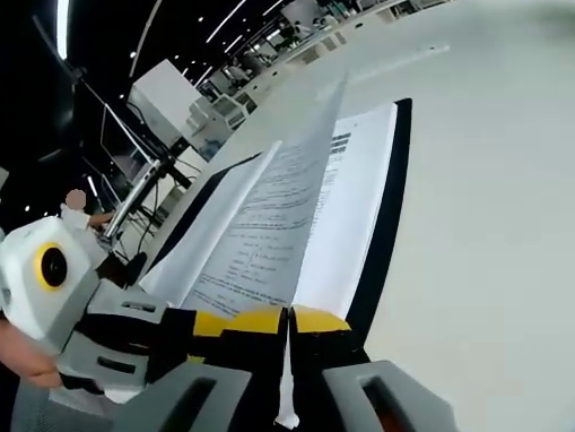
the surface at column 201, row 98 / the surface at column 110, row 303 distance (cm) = 411.6
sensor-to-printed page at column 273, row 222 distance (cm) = 22.0
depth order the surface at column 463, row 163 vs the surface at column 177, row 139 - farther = surface at column 177, row 139
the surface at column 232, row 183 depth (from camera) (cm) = 40.5
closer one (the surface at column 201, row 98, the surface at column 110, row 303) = surface at column 110, row 303
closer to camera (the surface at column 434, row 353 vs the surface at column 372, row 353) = surface at column 434, row 353
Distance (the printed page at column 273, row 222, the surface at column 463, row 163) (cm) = 16.7
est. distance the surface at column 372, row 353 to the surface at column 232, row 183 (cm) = 35.7
